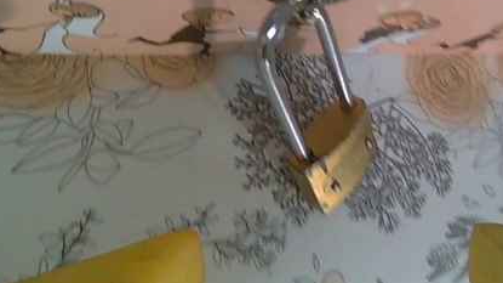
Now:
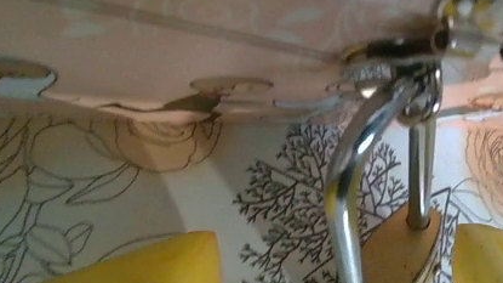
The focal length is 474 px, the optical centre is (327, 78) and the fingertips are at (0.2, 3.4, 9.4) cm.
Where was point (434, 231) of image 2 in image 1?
[359, 109]
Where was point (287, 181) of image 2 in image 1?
[264, 93]
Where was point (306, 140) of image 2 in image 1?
[276, 65]
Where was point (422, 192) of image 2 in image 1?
[342, 79]
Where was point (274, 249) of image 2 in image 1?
[257, 138]
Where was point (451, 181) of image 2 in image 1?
[394, 93]
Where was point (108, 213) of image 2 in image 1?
[142, 114]
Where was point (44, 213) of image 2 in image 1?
[103, 113]
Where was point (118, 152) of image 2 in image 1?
[145, 75]
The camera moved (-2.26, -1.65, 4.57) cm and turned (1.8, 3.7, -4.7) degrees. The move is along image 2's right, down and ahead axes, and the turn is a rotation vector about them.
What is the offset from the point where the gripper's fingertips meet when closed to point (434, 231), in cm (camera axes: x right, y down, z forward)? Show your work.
In image 1: (359, 109)
Lens distortion: small
Without the rotation = (359, 109) rotated by (-1.8, -3.7, 4.7) degrees = (325, 125)
Shift in x = 325 - 434 = -109 px
Pixels from centre = 325 - 327 = -2 px
Depth = (focal length * move right - pixels from centre * move ahead) / shift = (474 * (-2.26) - (-2) * 4.57) / (-109) = (-1071.24 - (-9.14)) / (-109) = -1062.1 / (-109) = 9.7 cm
Right of the camera = (x - centre x) * depth / focal length = (434 - 327) * 9.7 / 474 = 2.2 cm
Down from the camera = (y - centre y) * depth / focal length = (231 - 78) * 9.7 / 474 = 3.1 cm
Offset = (right, down, depth) - fingertips = (2.2, 3.1, 9.7) - (0.2, 3.4, 9.4) = (2.0, -0.3, 0.3) cm
Would the fingertips close on that exact spot? maybe
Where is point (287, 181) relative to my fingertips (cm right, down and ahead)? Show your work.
In image 1: (264, 93)
Lens distortion: small
Without the rotation = (264, 93) rotated by (-1.8, -3.7, 4.7) degrees = (231, 102)
Shift in y = 102 - 181 = -79 px
Pixels from centre = 102 - 78 = 24 px
Depth = (focal length * move down - pixels from centre * move ahead) / shift = (474 * (-1.65) - 24 * 4.57) / (-79) = (-782.1 - 109.68) / (-79) = -891.78 / (-79) = 11.3 cm
Right of the camera = (x - centre x) * depth / focal length = (287 - 327) * 11.3 / 474 = -1.0 cm
Down from the camera = (y - centre y) * depth / focal length = (181 - 78) * 11.3 / 474 = 2.5 cm
Offset = (right, down, depth) - fingertips = (-1.0, 2.5, 11.3) - (0.2, 3.4, 9.4) = (-1.2, -0.9, 1.9) cm
Would the fingertips close on that exact spot? no
